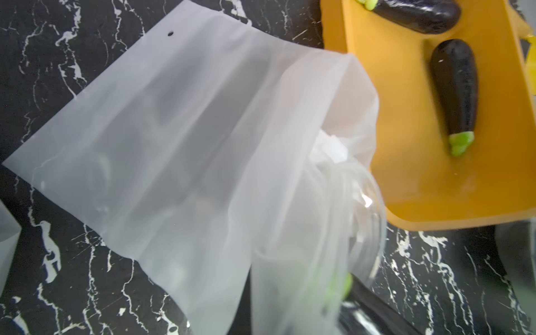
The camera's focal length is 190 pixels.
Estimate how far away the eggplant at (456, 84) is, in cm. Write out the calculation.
Real size ≈ 13.9 cm
Edge pixels: (448, 40), (468, 145)
Size in pixels = √((468 − 448)² + (145 − 40)²) = 107 px
Depth = focal length × real size ÷ size in pixels = 190 × 13.9 ÷ 107 = 24.7 cm
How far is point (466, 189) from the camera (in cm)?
25.4
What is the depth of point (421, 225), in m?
0.168
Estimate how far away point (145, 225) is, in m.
0.185
